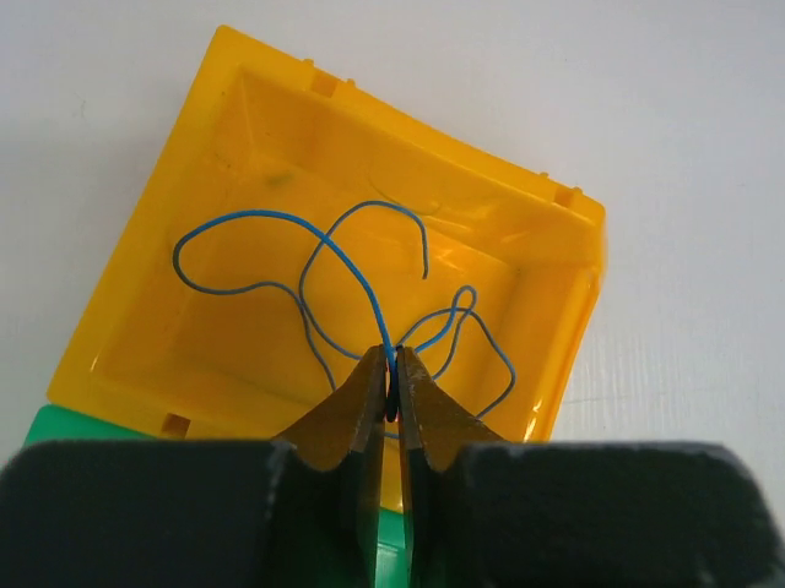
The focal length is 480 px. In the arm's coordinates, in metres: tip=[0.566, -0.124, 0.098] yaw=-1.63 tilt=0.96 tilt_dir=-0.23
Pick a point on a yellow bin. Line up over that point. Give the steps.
Yellow bin: at (135, 306)
Where the gripper would land: (354, 346)
Gap right in the picture ≈ -0.075 m
Gap up in the picture ≈ 0.016 m
Picture right, in the arm's axes = (cos(yaw), sin(yaw)) = (cos(-1.63), sin(-1.63)) = (-0.059, -0.998)
Picture up, in the arm's axes = (-sin(yaw), cos(yaw)) = (0.998, -0.059)
Move = gap right × picture right + gap up × picture up = -0.075 × (-0.059, -0.998) + 0.016 × (0.998, -0.059) = (0.020, 0.074) m
New position = tip + move = (0.566, -0.124) + (0.020, 0.074) = (0.586, -0.050) m
Length of the move = √(0.020² + 0.074²) = 0.077 m
Lined up to begin with (within 0.02 m)? 0.077 ≥ 0.02, so no
